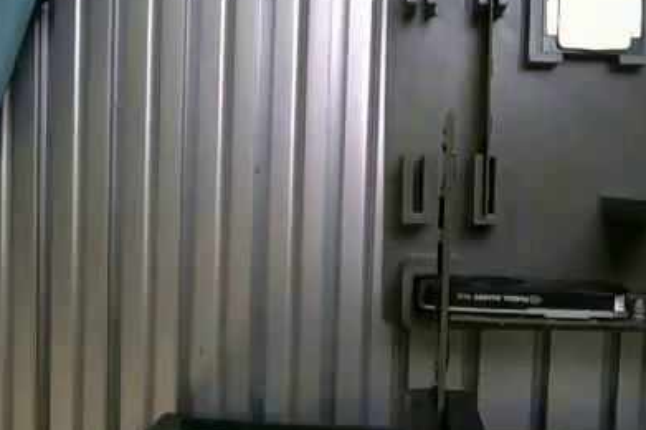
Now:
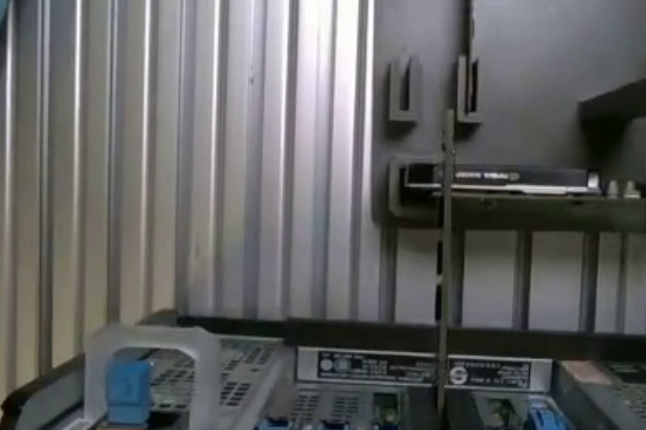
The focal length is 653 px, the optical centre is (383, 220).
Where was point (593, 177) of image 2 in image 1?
[620, 300]
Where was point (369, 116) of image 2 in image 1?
[380, 210]
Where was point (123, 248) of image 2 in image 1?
[123, 347]
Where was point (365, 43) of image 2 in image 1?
[376, 134]
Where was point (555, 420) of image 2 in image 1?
out of view
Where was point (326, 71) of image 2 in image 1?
[335, 162]
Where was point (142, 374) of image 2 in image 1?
out of view
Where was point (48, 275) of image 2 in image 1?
[46, 374]
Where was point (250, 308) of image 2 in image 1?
[255, 409]
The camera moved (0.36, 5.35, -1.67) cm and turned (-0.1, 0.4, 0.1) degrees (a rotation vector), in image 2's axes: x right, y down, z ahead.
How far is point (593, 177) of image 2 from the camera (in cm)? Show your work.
In image 1: (620, 300)
Lens distortion: small
With the camera's turn undone = (620, 300) rotated by (0.1, -0.4, -0.1) degrees = (615, 298)
Shift in y = 298 − 177 = 121 px
Pixels from centre = 298 − 220 = 78 px
Depth = (focal length × move down − pixels from centre × move ahead) / shift = (653 × 5.35 − 78 × (-1.67)) / 121 = (3493.55 − (-130.26)) / 121 = 3623.81 / 121 = 29.9 cm
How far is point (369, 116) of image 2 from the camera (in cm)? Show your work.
In image 1: (380, 210)
Lens distortion: small
With the camera's turn undone = (380, 210) rotated by (0.1, -0.4, -0.1) degrees = (375, 209)
Shift in y = 209 − 116 = 93 px
Pixels from centre = 209 − 220 = -11 px
Depth = (focal length × move down − pixels from centre × move ahead) / shift = (653 × 5.35 − (-11) × (-1.67)) / 93 = (3493.55 − 18.37) / 93 = 3475.18 / 93 = 37.4 cm
